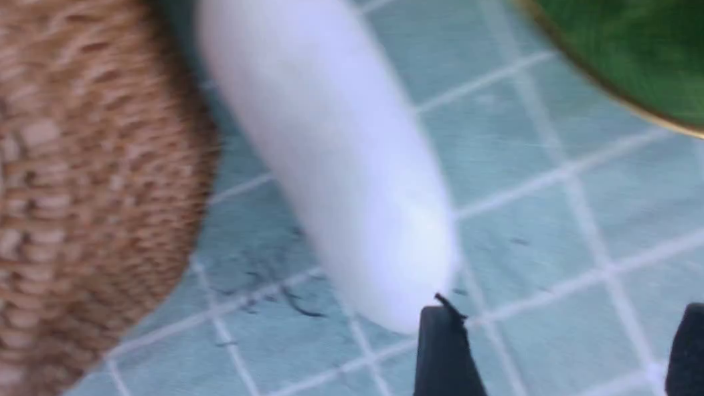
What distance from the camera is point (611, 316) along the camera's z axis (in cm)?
22.4

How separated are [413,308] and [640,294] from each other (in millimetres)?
91

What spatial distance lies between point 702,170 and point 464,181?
8.3cm

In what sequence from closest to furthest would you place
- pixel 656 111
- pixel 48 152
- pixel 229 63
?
pixel 48 152 → pixel 229 63 → pixel 656 111

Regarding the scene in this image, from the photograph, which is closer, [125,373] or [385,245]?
[385,245]

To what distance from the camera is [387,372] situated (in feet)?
0.75

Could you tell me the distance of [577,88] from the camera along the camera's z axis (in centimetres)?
21.9

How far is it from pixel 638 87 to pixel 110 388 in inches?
8.84

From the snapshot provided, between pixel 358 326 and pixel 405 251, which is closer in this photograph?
pixel 405 251

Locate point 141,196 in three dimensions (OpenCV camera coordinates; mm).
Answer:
(-58, 0, 166)

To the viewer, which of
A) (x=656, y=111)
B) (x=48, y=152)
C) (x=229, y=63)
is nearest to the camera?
(x=48, y=152)

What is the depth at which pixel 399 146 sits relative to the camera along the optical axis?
0.614 feet

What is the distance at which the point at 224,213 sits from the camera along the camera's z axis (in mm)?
229

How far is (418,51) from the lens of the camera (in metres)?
0.22

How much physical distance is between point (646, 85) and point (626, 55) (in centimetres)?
1.2

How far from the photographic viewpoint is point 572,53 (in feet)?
0.68

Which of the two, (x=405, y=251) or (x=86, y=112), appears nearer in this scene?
(x=86, y=112)

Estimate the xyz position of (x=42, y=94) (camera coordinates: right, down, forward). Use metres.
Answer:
(-0.064, -0.021, 0.124)

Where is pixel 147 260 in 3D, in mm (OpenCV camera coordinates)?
(-63, 19, 186)

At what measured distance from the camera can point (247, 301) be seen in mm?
231

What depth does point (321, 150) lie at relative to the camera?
17.3cm

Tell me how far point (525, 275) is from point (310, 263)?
0.08 meters

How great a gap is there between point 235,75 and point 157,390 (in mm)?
135
